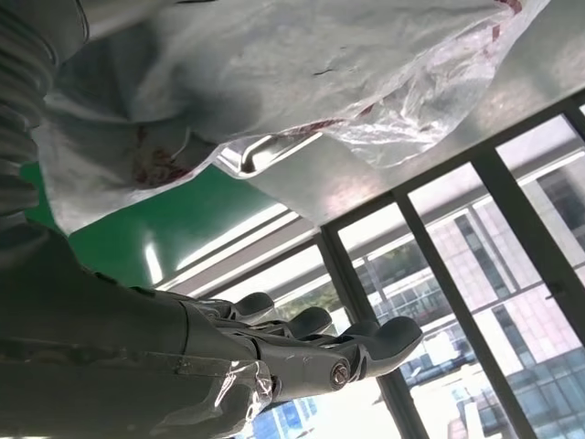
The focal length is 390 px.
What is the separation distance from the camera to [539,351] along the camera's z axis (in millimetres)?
2027

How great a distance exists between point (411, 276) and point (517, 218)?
0.689m

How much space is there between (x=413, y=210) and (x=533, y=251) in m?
0.698

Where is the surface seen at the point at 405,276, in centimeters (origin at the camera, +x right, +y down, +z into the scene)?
(69.6, 35.2, 239.0)

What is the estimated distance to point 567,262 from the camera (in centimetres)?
205.1

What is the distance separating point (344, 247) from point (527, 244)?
1.070m

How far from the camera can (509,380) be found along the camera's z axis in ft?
6.737

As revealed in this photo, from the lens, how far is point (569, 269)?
204.1 centimetres

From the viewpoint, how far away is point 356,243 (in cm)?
256.0

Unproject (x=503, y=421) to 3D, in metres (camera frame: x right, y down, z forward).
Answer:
(1.124, 1.077, 2.022)

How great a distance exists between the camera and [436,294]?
230.0 cm

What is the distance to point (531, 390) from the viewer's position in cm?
200.1

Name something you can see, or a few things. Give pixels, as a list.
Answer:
- package [288,64]

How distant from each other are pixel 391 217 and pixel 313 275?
63.1cm

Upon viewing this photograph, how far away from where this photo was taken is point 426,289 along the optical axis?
232.7 cm
